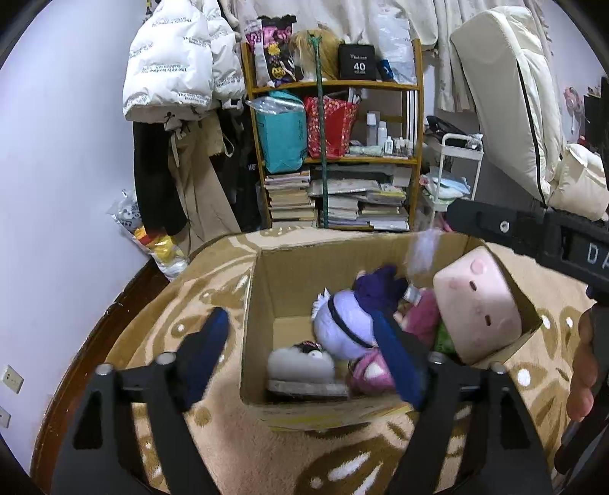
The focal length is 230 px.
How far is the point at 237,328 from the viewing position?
0.957ft

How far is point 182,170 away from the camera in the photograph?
2.645ft

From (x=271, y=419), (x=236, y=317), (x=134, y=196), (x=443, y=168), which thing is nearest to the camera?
(x=271, y=419)

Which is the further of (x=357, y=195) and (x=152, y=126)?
(x=357, y=195)

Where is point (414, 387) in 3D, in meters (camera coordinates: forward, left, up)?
(0.063, -0.038, -0.047)

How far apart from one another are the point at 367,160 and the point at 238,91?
58.4 cm

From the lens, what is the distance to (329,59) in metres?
0.707

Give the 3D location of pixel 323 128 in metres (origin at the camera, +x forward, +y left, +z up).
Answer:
(0.791, -0.082, 0.445)

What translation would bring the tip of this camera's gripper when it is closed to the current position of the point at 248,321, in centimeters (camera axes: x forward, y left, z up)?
(2.2, 3.6, -1.5)

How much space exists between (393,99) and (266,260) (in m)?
1.143

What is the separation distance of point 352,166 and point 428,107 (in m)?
0.577

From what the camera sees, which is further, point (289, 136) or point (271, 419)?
point (289, 136)

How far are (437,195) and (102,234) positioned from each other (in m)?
1.391

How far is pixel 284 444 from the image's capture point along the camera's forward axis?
16.3 cm

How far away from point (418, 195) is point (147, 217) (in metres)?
1.163

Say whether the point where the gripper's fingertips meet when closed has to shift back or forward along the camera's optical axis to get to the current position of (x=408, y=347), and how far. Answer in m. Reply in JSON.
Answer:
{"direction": "back", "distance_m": 0.053}

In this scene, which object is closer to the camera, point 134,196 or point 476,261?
point 476,261

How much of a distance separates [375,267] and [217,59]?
32.01 inches

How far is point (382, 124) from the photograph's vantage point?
0.902 m

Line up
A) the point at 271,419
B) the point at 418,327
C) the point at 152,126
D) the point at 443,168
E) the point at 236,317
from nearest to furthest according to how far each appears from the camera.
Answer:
the point at 271,419 < the point at 418,327 < the point at 236,317 < the point at 152,126 < the point at 443,168

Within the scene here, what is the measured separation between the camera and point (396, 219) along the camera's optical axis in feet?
3.460

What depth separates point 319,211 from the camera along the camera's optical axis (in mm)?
1069

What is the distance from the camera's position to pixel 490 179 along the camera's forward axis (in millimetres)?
1046

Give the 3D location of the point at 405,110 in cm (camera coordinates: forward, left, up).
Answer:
(92.7, -51.0, 67.4)

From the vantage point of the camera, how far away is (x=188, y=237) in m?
0.958

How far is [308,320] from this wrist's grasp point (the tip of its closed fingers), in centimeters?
15.5

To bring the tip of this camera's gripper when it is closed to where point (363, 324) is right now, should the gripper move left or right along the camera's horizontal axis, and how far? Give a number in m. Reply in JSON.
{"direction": "right", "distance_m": 0.056}
